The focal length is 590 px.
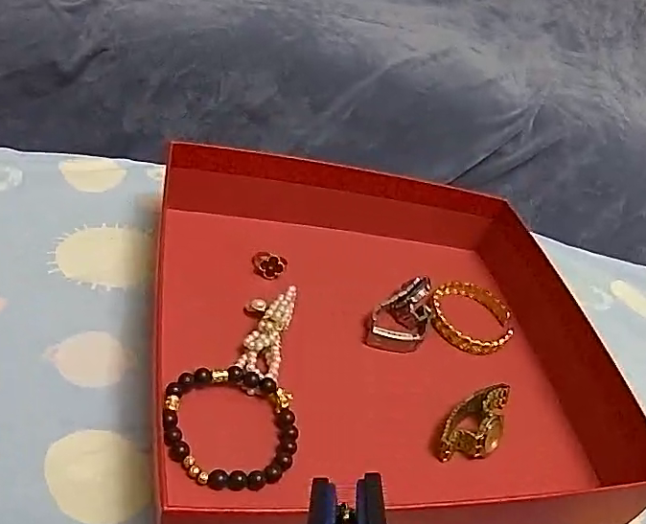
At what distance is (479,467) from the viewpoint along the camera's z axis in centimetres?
27.9

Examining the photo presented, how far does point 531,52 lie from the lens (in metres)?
1.09

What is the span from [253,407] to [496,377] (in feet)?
0.50

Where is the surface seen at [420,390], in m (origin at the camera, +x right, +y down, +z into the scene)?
(0.052, 0.068, 0.311)

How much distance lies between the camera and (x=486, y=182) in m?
0.93

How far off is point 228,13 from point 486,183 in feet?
1.56

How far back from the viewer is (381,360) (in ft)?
1.06

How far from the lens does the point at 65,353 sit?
26.3 centimetres

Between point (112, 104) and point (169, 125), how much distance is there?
0.09m

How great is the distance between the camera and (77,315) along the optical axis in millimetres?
284

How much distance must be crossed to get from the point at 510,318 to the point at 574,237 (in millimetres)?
685

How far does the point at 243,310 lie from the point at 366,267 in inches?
3.89

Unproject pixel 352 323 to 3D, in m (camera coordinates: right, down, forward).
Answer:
(0.017, 0.035, 0.339)

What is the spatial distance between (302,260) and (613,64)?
45.54 inches

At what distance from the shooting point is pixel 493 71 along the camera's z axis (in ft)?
3.08

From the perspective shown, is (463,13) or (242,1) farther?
(463,13)

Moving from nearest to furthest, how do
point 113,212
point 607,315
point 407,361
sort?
point 407,361 → point 113,212 → point 607,315

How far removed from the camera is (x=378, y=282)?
1.234ft

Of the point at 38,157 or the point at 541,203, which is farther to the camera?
the point at 541,203

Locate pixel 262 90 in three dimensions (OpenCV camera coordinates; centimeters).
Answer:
(-8.6, -24.2, 81.0)

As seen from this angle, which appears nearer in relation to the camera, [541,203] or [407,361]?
[407,361]

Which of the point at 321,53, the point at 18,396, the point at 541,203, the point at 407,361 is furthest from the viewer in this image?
the point at 541,203

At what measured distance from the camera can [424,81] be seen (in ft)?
2.82
